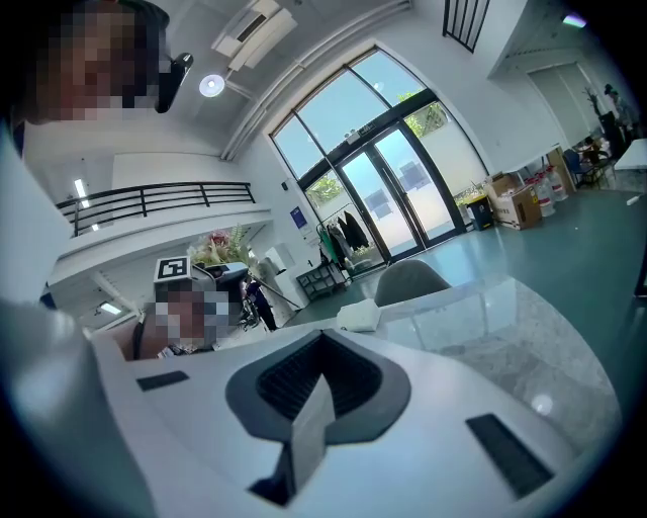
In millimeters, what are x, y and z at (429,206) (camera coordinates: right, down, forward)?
(2007, -946, 2501)

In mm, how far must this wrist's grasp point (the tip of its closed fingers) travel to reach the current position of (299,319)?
3337

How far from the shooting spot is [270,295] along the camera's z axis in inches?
154.65

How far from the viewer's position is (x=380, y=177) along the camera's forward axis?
9.050 feet

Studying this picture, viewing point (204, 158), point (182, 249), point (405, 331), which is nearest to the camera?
point (405, 331)

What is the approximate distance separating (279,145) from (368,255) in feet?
12.240

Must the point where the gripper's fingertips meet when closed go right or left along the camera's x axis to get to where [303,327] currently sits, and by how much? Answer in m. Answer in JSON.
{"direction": "left", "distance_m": 0.101}

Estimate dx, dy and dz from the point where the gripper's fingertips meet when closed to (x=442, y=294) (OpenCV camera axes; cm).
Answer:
(38.3, 6.9, 30.0)

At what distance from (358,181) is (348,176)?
0.254 meters

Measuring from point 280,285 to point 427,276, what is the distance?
3615mm

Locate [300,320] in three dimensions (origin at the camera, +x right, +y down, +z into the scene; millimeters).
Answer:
(-488, 1339, 3038)

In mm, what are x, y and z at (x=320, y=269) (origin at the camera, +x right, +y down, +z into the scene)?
(-70, 302, 3459)

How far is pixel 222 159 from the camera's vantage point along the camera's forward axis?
356.7cm

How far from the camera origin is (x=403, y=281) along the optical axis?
0.711 metres

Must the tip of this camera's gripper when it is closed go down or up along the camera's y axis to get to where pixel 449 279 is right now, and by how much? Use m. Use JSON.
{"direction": "down", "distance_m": 0.246}

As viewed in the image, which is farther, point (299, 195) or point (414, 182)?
point (299, 195)

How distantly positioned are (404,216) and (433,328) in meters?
2.946

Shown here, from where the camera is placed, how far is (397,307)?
496 millimetres

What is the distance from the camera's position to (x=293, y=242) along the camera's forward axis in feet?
12.416

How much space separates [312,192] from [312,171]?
502mm

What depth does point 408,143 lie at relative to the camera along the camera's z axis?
90.33 inches

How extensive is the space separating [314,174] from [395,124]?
6.655 ft

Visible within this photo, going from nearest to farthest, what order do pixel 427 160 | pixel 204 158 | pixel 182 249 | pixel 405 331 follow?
pixel 405 331
pixel 427 160
pixel 182 249
pixel 204 158

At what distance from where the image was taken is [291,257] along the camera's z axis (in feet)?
13.013

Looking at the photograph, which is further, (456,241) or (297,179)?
(297,179)

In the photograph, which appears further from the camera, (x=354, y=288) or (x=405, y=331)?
(x=354, y=288)

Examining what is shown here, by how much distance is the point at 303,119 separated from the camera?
3021 millimetres
